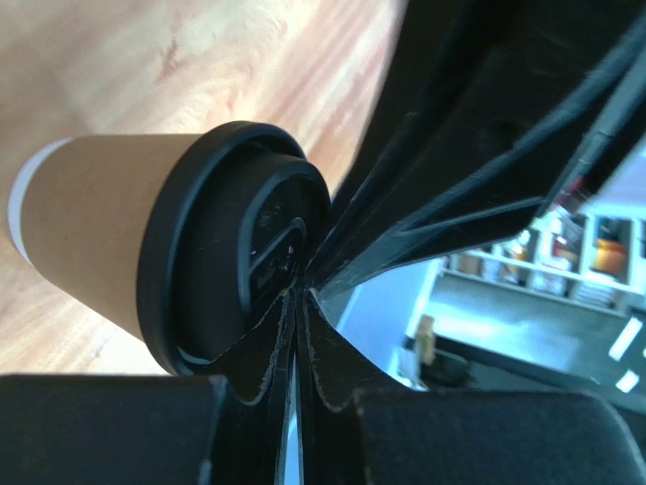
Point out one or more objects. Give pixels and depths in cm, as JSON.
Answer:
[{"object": "coffee cup", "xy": [95, 227], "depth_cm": 12.6}]

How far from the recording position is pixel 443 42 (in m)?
0.110

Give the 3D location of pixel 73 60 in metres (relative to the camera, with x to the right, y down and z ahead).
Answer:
(-0.099, -0.072, 0.167)

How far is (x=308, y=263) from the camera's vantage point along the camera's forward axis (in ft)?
0.495

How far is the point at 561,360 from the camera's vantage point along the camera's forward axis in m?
4.162

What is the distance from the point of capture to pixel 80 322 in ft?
0.640

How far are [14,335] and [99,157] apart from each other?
0.088 meters

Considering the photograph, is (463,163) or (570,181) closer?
(463,163)

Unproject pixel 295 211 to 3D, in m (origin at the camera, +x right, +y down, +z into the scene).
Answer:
(-0.009, -0.010, 0.141)

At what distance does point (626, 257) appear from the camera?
4.019 m

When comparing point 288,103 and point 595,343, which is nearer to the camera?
point 288,103

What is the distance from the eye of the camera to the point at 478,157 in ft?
0.374

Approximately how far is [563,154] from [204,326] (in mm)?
108

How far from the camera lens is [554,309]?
423.3cm

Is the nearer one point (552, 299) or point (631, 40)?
point (631, 40)

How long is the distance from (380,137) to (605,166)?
7.0 cm

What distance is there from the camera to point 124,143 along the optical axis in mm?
142

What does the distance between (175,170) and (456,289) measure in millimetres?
4594
